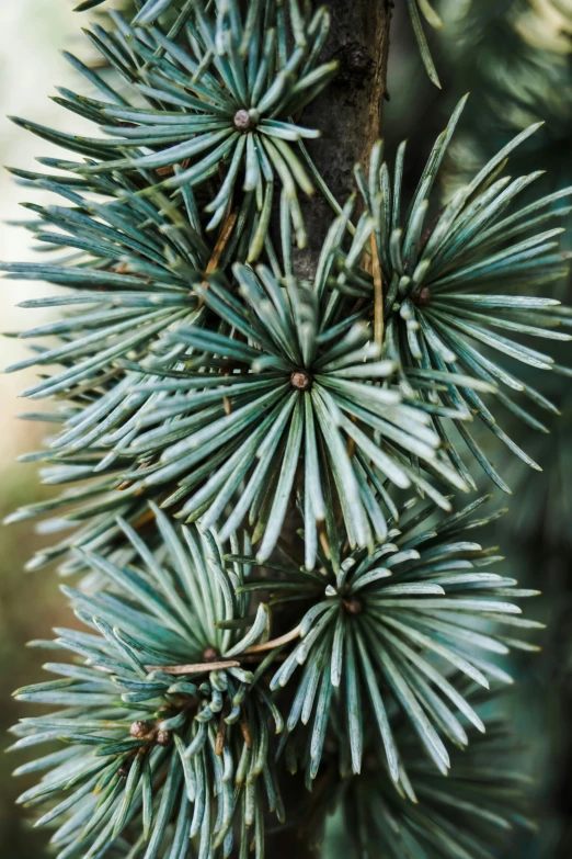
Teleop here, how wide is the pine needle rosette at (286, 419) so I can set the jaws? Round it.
It measures about 4 cm.
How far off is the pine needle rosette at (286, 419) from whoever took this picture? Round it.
12 cm from the camera.
